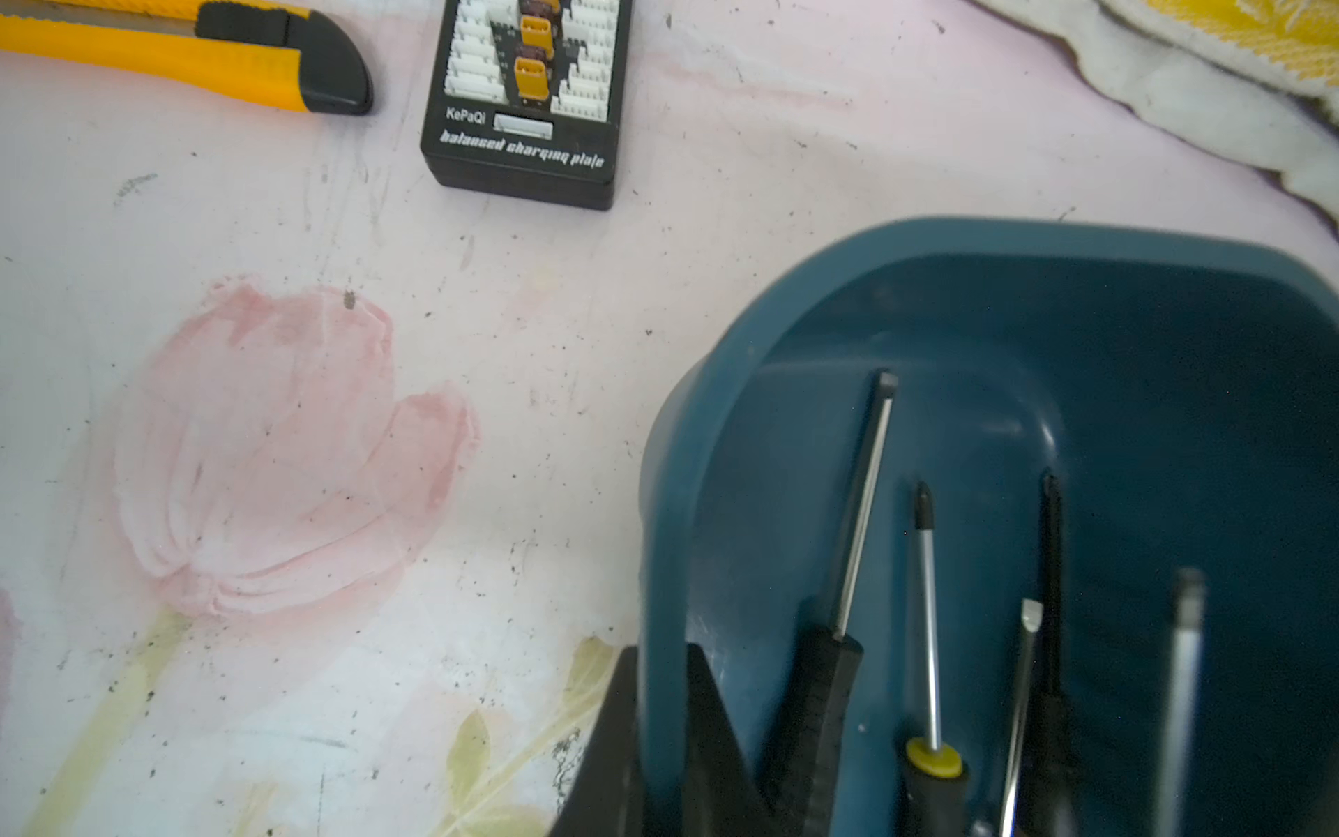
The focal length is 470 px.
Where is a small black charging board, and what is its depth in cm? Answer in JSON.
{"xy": [532, 59], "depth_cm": 16.5}
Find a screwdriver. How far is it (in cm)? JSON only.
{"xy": [802, 757], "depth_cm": 14.0}
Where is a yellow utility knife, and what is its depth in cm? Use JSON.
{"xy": [267, 54], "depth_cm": 16.1}
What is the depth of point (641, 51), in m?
0.193
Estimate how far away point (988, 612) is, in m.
0.163
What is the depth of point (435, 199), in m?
0.175
